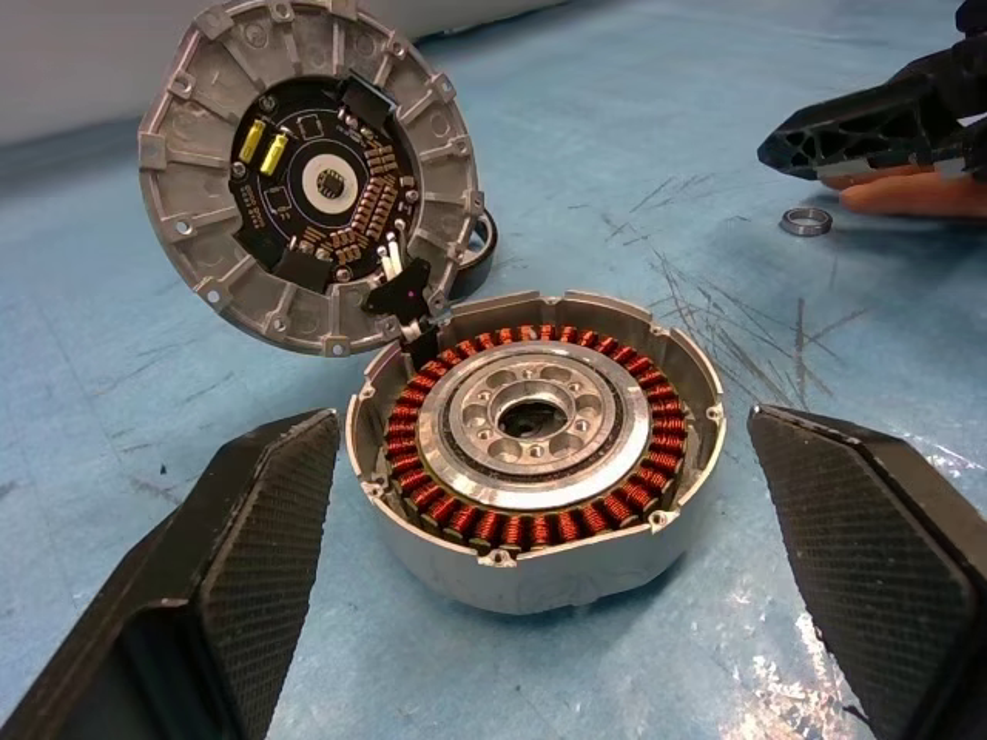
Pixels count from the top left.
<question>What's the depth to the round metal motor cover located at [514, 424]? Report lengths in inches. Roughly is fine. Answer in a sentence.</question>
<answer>The round metal motor cover located at [514, 424] sits about 7 inches away.</answer>
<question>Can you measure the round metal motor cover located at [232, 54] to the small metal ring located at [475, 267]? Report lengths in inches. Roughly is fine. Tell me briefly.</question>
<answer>Looks like 5 inches.</answer>
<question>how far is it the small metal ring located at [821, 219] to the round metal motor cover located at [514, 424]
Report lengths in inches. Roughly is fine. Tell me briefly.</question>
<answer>Around 8 inches, point to point.</answer>
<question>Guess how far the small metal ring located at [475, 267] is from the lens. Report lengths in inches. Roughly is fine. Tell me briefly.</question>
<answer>Around 10 inches.</answer>
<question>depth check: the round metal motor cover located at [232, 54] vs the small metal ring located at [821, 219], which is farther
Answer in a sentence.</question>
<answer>It would be the small metal ring.</answer>
